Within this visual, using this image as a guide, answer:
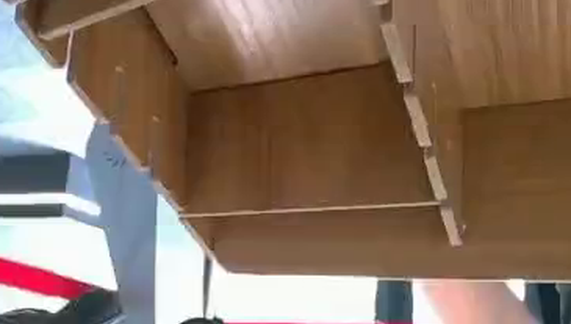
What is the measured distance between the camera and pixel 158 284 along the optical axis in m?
1.270

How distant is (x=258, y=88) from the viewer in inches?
10.00

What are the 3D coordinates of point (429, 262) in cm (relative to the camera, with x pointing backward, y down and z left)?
(-23.5, 3.4, -4.7)

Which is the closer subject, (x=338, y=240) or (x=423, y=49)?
(x=423, y=49)

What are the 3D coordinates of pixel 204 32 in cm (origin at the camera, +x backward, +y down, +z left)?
(-23.9, -4.6, 2.9)

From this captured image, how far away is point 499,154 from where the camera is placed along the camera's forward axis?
236 millimetres

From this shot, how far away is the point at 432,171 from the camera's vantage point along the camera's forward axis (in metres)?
0.201

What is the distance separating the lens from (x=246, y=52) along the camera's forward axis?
242 mm

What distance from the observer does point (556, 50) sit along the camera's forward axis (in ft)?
0.722

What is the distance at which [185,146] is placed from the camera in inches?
10.17

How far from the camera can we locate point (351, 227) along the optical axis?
0.824ft

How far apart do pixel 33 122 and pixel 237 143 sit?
275.4 centimetres

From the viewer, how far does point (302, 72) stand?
246 millimetres

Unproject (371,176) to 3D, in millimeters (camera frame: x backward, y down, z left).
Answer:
(-224, 5, -27)

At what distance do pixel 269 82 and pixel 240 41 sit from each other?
2.1 cm

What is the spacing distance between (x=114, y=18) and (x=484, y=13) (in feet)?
0.380

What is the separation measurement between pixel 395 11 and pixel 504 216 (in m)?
0.094

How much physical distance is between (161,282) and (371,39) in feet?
3.671

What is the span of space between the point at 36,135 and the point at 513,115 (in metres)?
2.946
